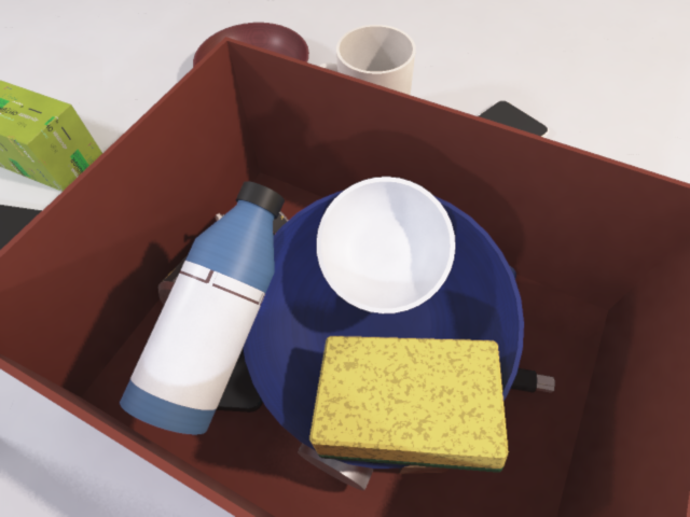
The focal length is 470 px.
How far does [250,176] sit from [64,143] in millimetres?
203

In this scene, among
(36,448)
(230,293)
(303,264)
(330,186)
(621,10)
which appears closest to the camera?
(230,293)

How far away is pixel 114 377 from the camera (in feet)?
1.384

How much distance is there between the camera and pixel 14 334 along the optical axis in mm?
324

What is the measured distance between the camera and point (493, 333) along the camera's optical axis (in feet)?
1.094

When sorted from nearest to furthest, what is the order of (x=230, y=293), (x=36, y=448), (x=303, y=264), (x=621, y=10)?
(x=230, y=293)
(x=303, y=264)
(x=36, y=448)
(x=621, y=10)

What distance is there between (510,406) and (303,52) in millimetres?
497

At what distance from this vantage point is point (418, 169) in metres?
0.417

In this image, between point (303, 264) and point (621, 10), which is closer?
point (303, 264)

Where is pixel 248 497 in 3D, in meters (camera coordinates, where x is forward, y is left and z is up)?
(0.369, 0.076, -0.187)

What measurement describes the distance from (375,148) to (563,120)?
0.995 ft

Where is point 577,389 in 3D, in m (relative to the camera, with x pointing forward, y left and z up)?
(0.408, -0.201, -0.114)

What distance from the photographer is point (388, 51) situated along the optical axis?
529 mm

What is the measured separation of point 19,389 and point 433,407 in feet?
1.222

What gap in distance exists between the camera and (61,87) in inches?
25.10

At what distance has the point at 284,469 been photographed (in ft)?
1.245

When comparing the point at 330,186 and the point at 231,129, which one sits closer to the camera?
the point at 231,129

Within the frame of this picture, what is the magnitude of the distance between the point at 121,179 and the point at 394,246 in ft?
0.697

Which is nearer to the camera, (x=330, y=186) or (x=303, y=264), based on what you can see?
(x=303, y=264)

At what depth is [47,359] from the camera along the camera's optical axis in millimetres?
361

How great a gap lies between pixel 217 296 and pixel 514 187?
0.819 feet

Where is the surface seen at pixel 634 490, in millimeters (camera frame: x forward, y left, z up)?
(264, -163, -130)

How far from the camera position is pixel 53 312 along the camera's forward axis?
1.141 feet
